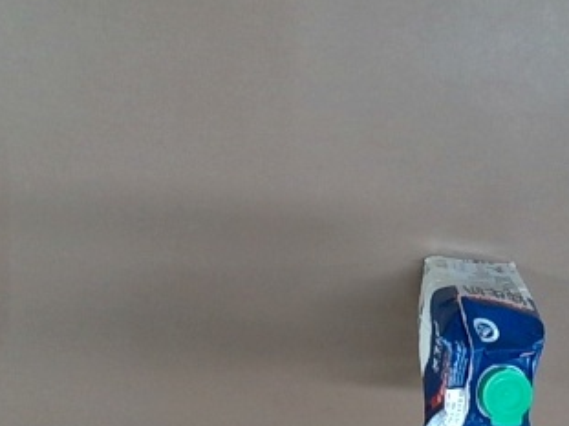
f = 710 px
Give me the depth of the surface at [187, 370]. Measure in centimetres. about 64.5 cm
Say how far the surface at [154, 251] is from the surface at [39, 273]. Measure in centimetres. about 11.1 cm
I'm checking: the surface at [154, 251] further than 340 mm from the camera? yes
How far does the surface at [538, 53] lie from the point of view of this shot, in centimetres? about 55.6 cm
